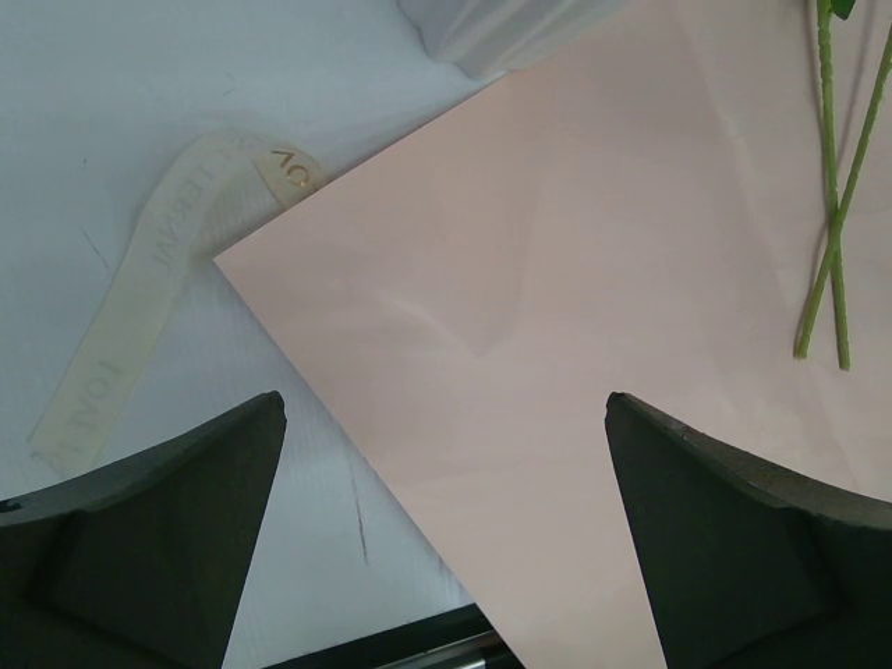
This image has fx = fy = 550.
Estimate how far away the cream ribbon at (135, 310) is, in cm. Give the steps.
True span: about 16.5 cm
Opposite edges: (30, 439), (275, 141)
Apparent span = sqrt((275 - 30)^2 + (439 - 141)^2) = 386 px
Depth = focal length * true span / apparent span = 550 * 16.5 / 386 = 23.5 cm
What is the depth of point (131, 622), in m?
0.08
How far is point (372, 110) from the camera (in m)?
0.25
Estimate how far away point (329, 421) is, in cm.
26.7
